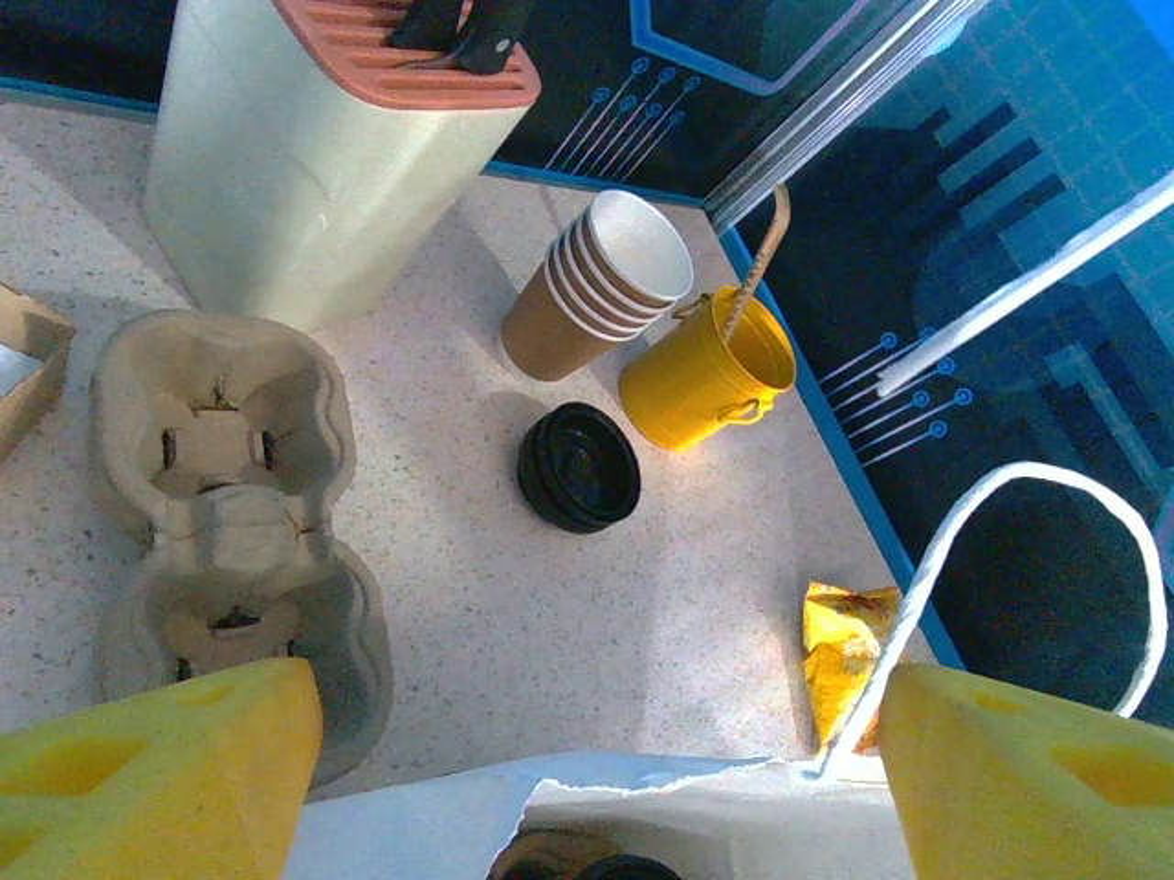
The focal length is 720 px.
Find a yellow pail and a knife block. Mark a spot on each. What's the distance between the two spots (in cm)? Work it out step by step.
Yellow pail: at (690, 385), depth ≈ 56.2 cm
Knife block: at (307, 156), depth ≈ 31.4 cm
Gap across the image ≈ 22.1 cm
Depth gap = 56.2 - 31.4 = 24.8 cm
Total distance = √(gap across the image² + depth gap²) = √(22.1² + 24.8²) = 33.2 cm
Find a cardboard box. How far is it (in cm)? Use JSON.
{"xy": [33, 330], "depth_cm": 32.5}
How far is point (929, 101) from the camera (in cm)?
72.7
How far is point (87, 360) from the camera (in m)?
0.369
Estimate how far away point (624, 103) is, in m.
0.677
